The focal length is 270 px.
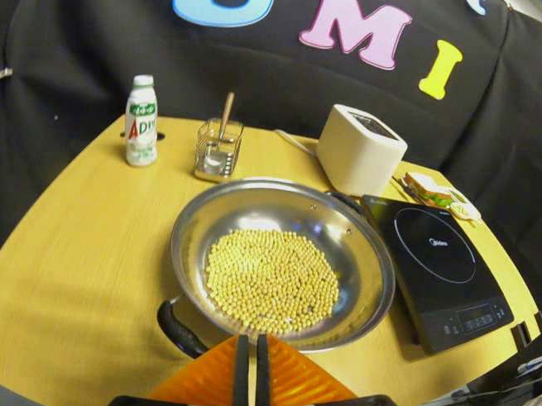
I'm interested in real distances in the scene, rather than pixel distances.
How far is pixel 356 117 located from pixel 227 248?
48.4cm

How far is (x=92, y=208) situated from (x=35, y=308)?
208 millimetres

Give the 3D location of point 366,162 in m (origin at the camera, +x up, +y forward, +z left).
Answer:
(0.094, 0.506, -0.194)

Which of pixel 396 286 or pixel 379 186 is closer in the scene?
pixel 396 286

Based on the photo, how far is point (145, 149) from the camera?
467mm

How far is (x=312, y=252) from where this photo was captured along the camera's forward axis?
380 mm

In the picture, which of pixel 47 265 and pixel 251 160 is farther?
pixel 251 160

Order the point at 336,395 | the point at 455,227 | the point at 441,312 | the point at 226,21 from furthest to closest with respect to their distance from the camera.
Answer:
1. the point at 226,21
2. the point at 455,227
3. the point at 441,312
4. the point at 336,395

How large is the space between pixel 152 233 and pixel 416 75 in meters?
1.000

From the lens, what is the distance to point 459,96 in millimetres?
811

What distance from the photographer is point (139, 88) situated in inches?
15.53

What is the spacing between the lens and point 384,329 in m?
0.307

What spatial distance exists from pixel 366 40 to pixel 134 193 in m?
0.837

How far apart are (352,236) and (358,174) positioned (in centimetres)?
20.4

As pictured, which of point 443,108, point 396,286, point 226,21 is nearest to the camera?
point 396,286

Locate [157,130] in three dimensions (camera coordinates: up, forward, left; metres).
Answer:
(0.228, 0.646, 0.302)

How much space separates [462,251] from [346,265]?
0.928ft

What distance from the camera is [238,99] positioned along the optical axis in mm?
766

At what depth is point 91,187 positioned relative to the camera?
15.54 inches

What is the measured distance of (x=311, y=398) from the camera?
7.2cm

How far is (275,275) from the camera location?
1.091 ft

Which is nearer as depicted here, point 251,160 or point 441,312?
point 441,312

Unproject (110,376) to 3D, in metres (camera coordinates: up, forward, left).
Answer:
(-0.195, 0.172, 0.157)
